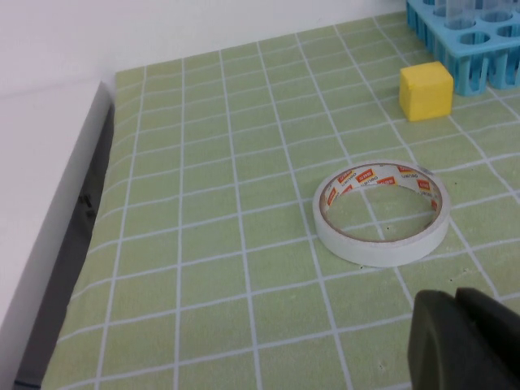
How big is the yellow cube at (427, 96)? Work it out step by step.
Actual size: about 5.0 cm
Edge pixels: (422, 64), (431, 118)
Size in the image = sqrt((431 - 422)^2 + (118 - 64)^2) = 55 px
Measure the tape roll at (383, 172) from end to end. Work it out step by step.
Actual size: about 9.3 cm
Edge pixels: (313, 213), (448, 213)
Size in the image = 448 - 313 = 135 px
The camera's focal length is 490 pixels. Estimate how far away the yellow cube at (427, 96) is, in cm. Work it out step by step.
Depth = focal length * actual size / size in the image = 490 * 5.0 / 55 = 44.5 cm
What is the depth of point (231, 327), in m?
0.321
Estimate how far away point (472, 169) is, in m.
0.396
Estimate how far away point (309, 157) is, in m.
0.450
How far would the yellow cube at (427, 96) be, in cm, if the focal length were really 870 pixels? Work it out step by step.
Depth = focal length * actual size / size in the image = 870 * 5.0 / 55 = 79.1 cm
